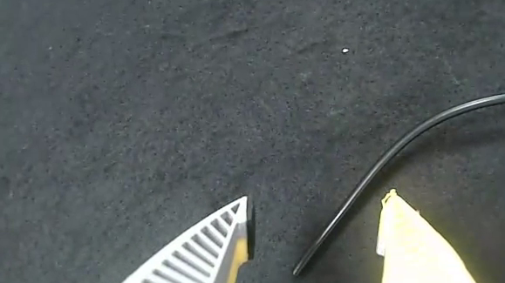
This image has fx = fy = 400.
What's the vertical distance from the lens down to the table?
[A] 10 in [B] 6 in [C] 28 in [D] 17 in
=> B
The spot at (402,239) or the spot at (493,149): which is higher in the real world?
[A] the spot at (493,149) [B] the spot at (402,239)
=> B
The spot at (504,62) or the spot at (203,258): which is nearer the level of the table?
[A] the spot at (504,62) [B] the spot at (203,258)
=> A
